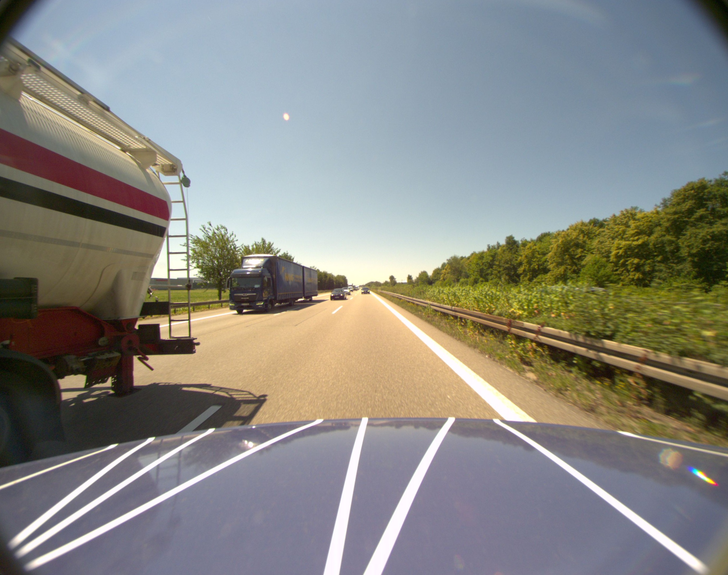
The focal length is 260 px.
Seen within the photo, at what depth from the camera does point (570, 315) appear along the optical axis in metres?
4.59

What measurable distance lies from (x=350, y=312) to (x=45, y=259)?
14497mm

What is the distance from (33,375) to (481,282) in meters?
61.7

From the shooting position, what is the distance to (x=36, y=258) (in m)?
2.25

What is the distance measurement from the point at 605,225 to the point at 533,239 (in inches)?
812

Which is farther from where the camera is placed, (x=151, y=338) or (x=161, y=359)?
(x=161, y=359)

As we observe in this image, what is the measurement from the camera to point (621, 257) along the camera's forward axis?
120 ft

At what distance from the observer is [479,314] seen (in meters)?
7.35

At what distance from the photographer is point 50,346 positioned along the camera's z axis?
2.73m

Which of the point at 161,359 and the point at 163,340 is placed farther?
the point at 161,359

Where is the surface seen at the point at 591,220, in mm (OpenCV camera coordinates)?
(42310, -12996, 47817)

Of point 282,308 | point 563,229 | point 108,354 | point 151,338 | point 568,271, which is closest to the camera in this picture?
point 108,354

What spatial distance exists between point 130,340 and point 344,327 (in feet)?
24.6

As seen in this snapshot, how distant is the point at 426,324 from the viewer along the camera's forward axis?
1089 cm

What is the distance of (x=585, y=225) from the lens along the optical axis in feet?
152

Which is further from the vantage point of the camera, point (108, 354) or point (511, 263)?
point (511, 263)

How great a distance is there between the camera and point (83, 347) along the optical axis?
3033mm

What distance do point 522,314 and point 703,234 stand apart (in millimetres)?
42393

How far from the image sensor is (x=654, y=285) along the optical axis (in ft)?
110

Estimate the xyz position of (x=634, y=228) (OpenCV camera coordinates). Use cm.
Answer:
(3739, -862, 3553)

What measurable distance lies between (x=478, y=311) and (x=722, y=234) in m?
42.5

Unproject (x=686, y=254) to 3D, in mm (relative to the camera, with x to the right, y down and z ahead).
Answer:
(37221, -4114, 29592)

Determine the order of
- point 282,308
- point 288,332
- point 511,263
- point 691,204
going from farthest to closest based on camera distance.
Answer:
point 511,263 → point 691,204 → point 282,308 → point 288,332
